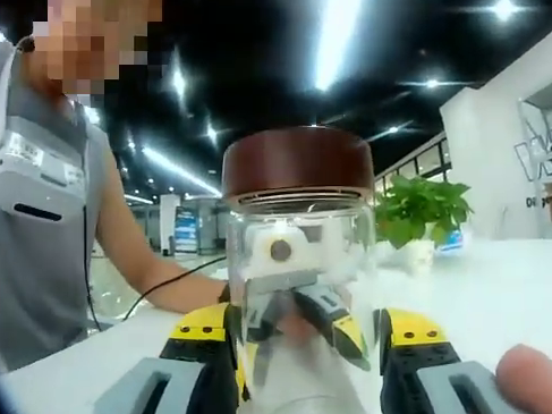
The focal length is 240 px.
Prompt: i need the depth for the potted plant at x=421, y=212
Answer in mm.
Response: Around 575 millimetres.

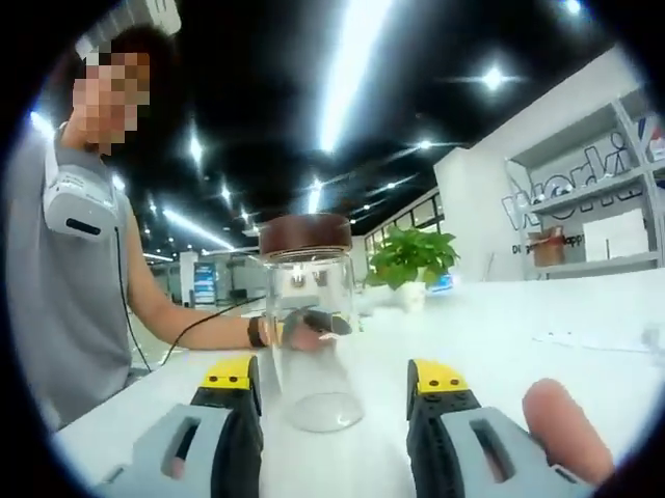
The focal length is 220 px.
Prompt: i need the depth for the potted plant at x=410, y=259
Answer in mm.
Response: Around 707 millimetres.

